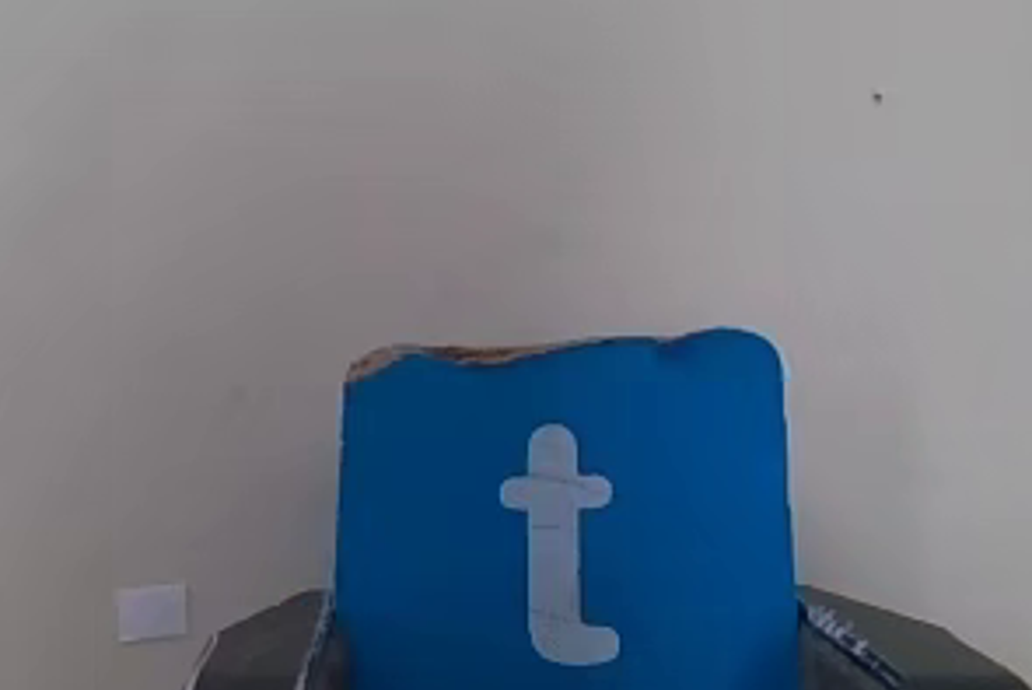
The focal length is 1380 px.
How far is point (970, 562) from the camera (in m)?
0.107
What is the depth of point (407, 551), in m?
0.100
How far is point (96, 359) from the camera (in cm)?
11.9
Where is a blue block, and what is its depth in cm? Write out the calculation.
Location: (564, 551)
Opposite edges: (341, 551), (792, 551)
Apparent size = 792 − 341 = 451 px
True size ≈ 3.2 cm
Depth = focal length × true size / apparent size = 1380 × 3.2 / 451 = 9.8 cm
